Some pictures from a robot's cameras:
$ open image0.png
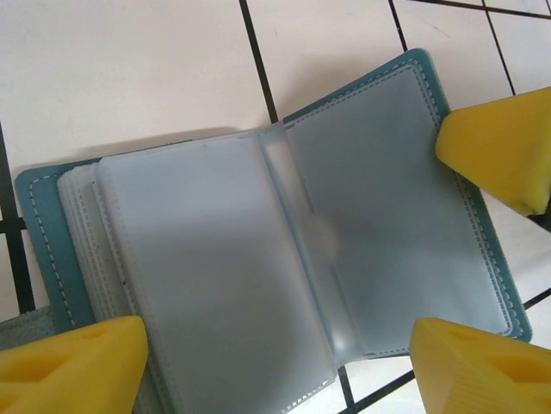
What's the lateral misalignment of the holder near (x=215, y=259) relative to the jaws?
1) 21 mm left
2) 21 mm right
1) 21 mm left
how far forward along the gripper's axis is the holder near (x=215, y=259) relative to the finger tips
25 mm
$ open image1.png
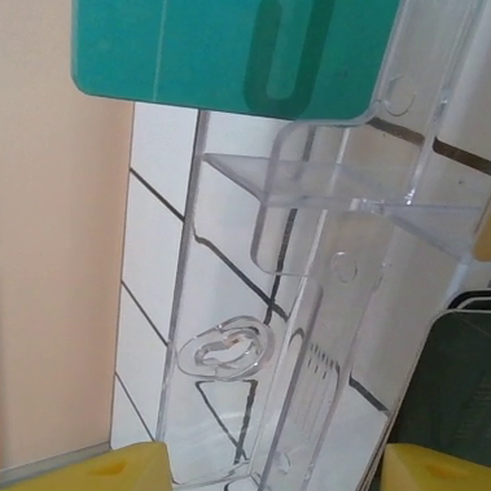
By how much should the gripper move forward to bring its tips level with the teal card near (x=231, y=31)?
20 mm
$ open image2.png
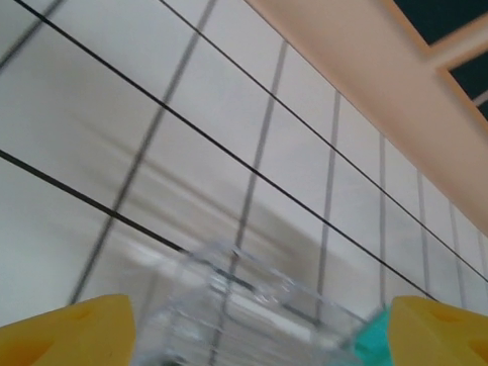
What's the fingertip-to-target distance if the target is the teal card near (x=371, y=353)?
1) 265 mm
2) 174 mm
2) 174 mm
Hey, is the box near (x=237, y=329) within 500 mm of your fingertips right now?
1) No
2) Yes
2) Yes
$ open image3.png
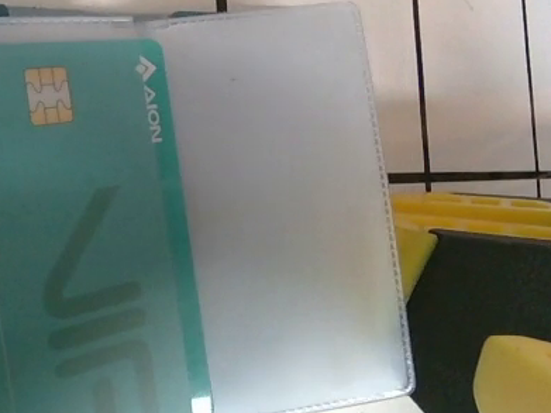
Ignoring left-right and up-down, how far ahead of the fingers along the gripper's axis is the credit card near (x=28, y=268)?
13 mm
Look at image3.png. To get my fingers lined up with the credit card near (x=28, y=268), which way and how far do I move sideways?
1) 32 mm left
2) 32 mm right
1) 32 mm left
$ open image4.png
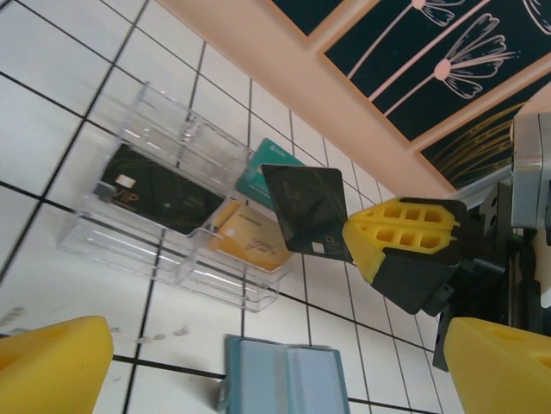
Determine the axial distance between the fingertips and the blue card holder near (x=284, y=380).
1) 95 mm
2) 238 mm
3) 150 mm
3) 150 mm
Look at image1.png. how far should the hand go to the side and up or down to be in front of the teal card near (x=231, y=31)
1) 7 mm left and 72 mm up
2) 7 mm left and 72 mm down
1) 7 mm left and 72 mm up
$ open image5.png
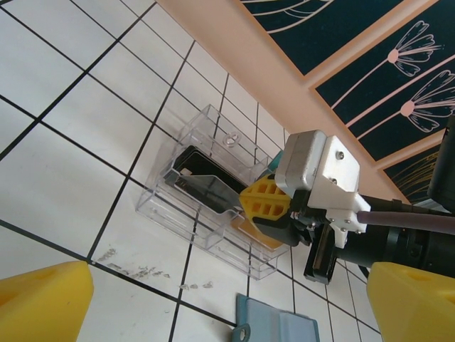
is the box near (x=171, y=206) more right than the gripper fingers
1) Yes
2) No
2) No
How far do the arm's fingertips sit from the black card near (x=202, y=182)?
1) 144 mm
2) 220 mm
2) 220 mm
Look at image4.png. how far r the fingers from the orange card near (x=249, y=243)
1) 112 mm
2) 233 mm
2) 233 mm
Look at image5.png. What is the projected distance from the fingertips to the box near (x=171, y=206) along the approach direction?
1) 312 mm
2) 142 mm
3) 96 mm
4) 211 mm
4) 211 mm
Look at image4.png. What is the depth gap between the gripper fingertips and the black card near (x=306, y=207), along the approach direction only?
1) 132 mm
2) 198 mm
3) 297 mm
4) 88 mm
1) 132 mm
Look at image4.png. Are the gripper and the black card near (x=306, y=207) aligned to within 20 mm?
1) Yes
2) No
2) No
